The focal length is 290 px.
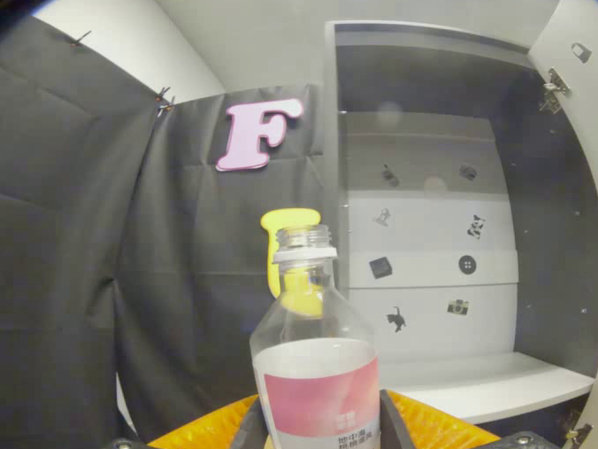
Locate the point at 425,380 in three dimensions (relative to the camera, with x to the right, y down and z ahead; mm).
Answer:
(207, 291, 368)

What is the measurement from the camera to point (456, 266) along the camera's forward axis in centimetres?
51.9

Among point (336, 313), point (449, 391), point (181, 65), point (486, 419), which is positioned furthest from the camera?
point (181, 65)

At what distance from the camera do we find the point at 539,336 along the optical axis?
1.143 ft

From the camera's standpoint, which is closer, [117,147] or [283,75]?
[117,147]

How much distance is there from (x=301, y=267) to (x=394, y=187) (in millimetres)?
544

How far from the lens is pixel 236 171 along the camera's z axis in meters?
0.941

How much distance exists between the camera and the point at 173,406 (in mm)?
728

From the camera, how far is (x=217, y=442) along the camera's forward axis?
75 millimetres

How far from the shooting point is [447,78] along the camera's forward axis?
0.444 metres

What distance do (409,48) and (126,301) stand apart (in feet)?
3.596

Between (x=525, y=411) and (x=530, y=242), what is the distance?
38.4 centimetres

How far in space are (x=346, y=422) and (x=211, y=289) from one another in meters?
0.790

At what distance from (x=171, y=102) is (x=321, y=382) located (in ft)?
4.740

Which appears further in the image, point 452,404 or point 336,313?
point 452,404

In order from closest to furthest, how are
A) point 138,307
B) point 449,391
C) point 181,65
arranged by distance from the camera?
point 449,391
point 138,307
point 181,65

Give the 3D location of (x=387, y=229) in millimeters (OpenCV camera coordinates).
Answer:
(189, 11, 581)

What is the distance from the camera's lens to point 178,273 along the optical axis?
83.8 cm

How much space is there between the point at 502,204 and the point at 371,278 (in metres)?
0.370

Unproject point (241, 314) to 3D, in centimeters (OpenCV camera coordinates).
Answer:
(-17.2, 29.6, 77.9)

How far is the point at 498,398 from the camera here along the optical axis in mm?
238

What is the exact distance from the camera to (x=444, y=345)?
0.478m

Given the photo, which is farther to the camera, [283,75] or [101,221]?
[283,75]
